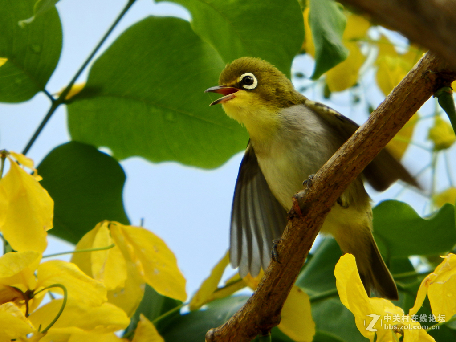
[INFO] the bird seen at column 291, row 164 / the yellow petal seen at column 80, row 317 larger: bird
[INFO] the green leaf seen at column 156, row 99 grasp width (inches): 2.0
